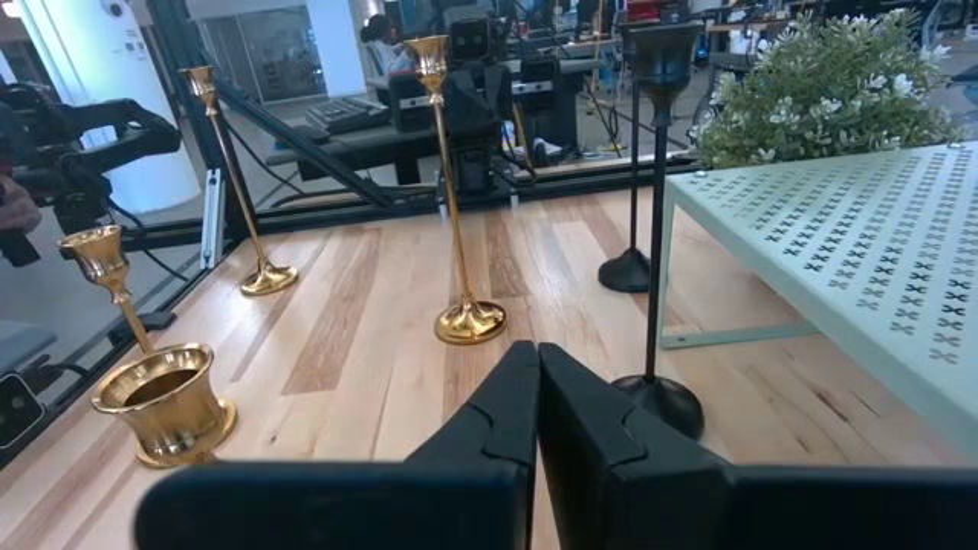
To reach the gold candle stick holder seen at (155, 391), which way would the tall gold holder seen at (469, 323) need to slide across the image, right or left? left
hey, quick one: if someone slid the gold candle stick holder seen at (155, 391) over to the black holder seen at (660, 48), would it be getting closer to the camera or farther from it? closer
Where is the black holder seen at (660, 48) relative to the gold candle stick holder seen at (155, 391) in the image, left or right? right
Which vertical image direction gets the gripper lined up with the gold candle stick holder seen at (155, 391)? down
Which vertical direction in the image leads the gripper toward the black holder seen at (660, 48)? up
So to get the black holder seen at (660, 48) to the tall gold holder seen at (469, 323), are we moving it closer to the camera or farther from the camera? farther
